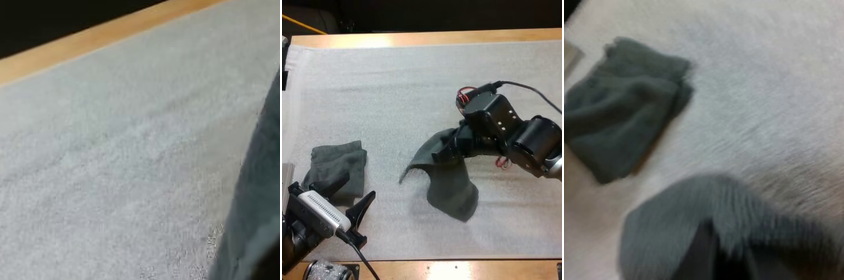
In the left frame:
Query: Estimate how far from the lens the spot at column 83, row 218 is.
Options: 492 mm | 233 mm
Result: 492 mm
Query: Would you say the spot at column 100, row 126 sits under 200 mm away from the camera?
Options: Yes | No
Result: No
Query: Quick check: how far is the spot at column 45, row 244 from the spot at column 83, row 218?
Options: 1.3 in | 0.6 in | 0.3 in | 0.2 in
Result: 1.3 in
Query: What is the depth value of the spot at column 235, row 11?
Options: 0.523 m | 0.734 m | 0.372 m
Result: 0.734 m
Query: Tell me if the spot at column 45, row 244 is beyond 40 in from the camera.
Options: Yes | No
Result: No
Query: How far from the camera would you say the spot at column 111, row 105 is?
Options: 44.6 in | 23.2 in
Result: 23.2 in
